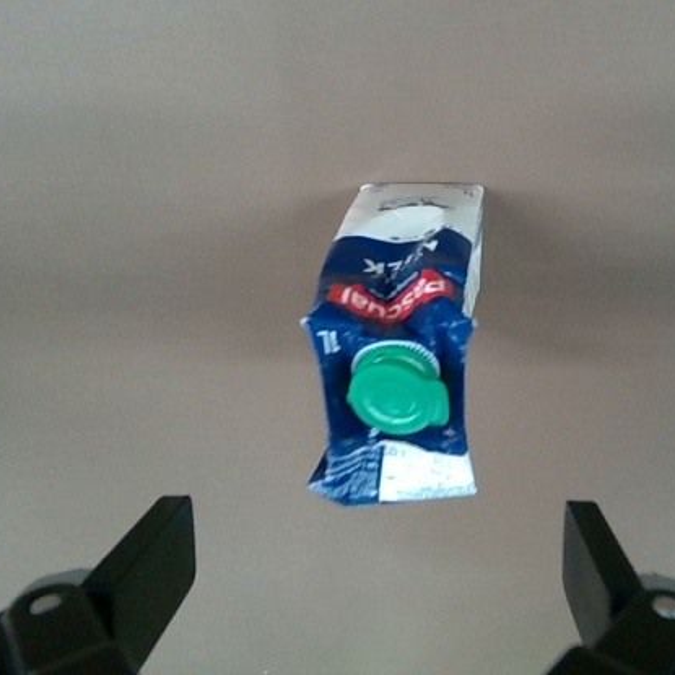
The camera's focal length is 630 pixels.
How do I reposition the tool tip sideways and up or down so it's aimed at the milk at [400, 368]? A rough figure will do.
That's 0 cm right and 3 cm up.
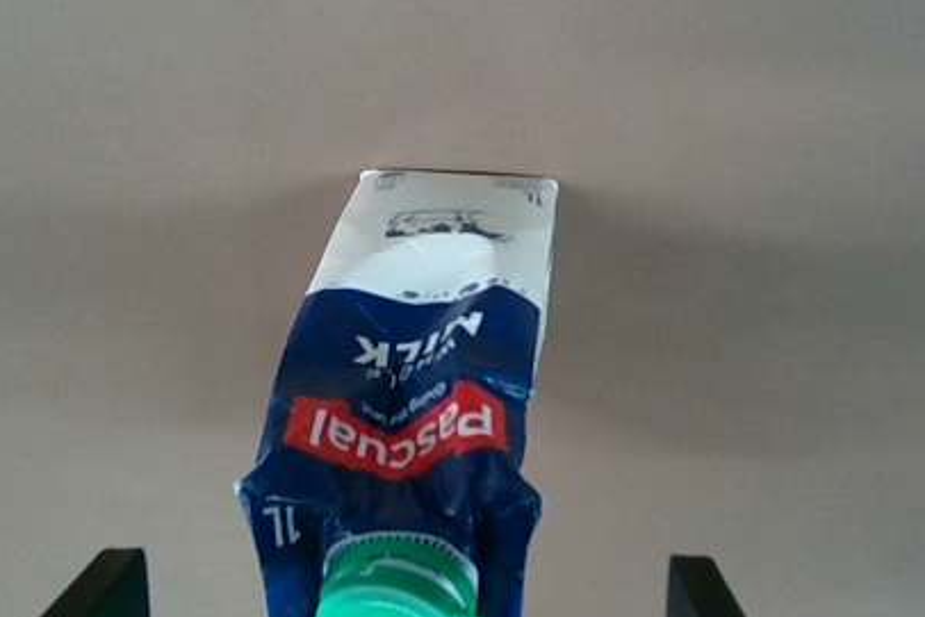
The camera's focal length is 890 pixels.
How do I reposition the tool tip sideways and up or down so it's aimed at the carton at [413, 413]? A rough figure will do.
That's 0 cm left and 2 cm up.
